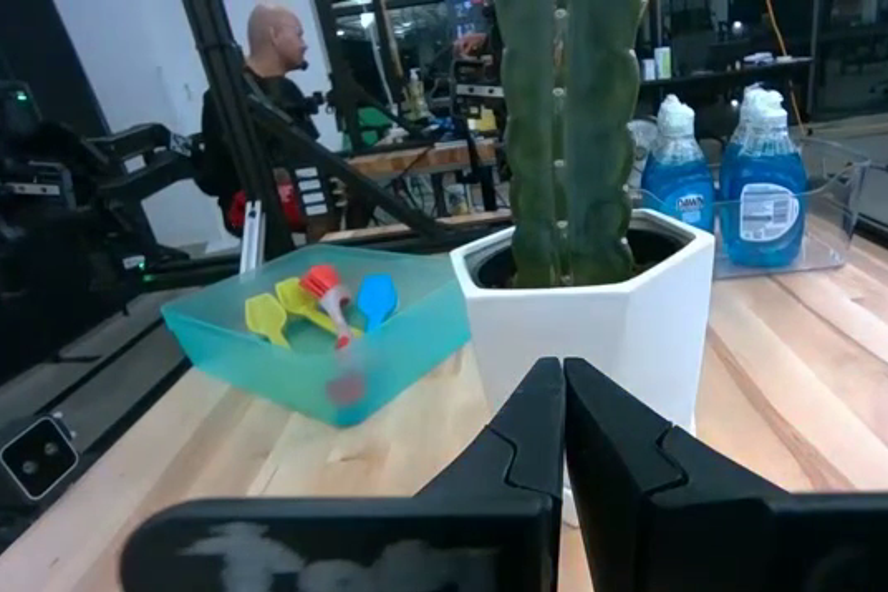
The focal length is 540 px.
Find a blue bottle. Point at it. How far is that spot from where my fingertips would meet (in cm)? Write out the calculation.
Where the fingertips would meet: pixel (572, 385), depth ~ 10.9 cm
Blue bottle: pixel (676, 176), depth ~ 54.6 cm
Forward = object depth - fingertip depth = 54.6 - 10.9 = 43.7 cm
Right of the fingertips ~ 14.8 cm
Down from the fingertips ~ -13.7 cm
Distance = sqrt(forward**2 + right**2 + down**2) = sqrt(43.7**2 + 14.8**2 + (-13.7)**2) = 48.1 cm
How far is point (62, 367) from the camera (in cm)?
265.1
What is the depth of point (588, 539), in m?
0.09
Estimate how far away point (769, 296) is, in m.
0.51
